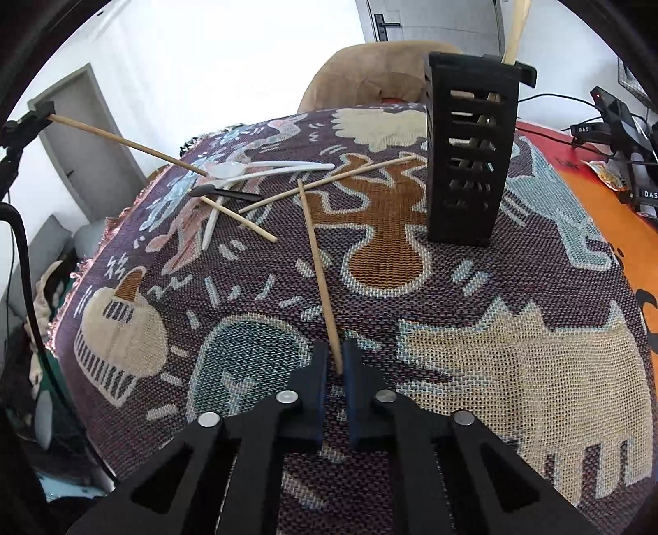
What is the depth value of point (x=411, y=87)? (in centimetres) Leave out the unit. 48.7
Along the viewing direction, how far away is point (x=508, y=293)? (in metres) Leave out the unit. 0.127
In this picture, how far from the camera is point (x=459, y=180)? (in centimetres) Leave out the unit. 12.4
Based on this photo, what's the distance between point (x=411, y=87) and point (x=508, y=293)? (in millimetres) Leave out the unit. 633
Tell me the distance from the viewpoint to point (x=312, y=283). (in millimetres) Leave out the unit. 163
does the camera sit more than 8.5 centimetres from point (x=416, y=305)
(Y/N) Y
